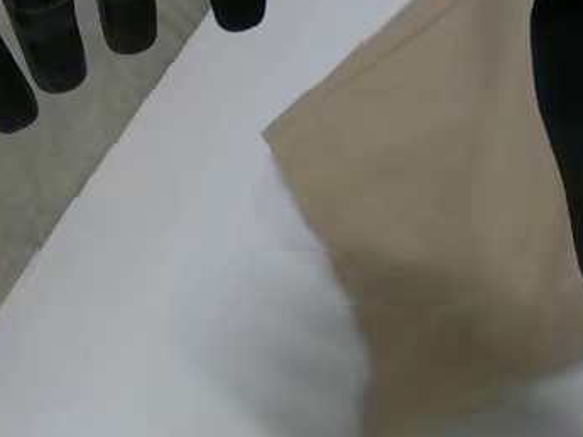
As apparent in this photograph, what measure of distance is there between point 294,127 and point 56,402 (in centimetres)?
23.8

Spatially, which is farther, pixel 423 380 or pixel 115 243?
pixel 115 243

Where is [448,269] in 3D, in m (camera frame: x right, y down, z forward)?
(0.061, 0.020, 0.260)

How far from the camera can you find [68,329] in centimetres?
47.1

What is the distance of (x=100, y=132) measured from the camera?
0.61 meters

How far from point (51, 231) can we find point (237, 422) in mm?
379

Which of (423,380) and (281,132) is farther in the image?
(281,132)

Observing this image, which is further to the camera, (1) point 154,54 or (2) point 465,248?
(1) point 154,54

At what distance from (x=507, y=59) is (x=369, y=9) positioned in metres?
0.15

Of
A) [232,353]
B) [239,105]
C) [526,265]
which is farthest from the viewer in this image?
[239,105]

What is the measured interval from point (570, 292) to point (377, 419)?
3.11 inches

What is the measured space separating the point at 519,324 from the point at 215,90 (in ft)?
1.18

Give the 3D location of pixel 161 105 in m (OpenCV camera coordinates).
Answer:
(-0.113, -0.097, 0.582)

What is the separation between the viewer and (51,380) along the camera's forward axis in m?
0.45

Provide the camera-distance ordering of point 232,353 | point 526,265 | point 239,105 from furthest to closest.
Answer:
1. point 239,105
2. point 232,353
3. point 526,265

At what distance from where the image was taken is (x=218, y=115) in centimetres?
49.6

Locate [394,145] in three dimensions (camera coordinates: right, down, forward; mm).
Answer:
(50, -35, 331)

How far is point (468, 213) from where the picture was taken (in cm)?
27.0

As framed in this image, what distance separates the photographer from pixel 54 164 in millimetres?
593

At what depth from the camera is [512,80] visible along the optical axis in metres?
0.30

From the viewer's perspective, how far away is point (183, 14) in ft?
2.07

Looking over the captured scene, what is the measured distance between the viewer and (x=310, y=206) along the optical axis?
35.2cm

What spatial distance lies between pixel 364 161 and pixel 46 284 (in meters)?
0.33
